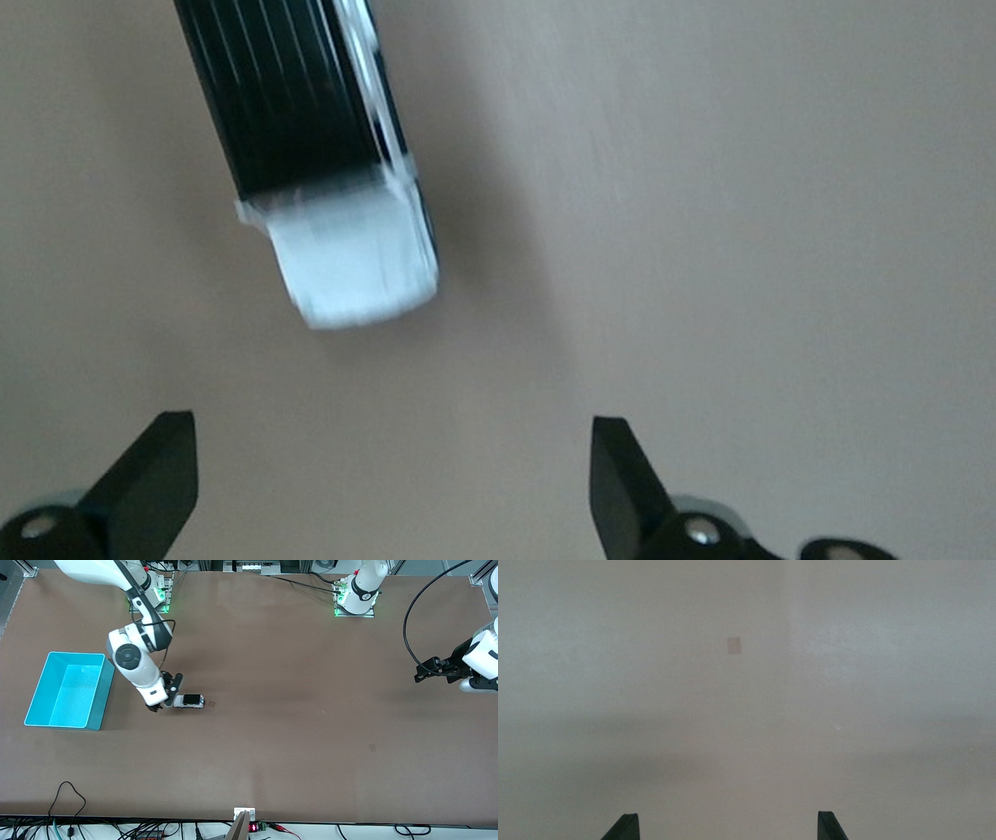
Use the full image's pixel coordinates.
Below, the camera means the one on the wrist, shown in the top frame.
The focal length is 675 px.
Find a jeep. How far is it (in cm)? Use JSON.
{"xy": [310, 124], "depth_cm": 18.4}
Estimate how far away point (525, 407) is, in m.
0.260
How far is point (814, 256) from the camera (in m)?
0.248
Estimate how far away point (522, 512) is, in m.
0.269
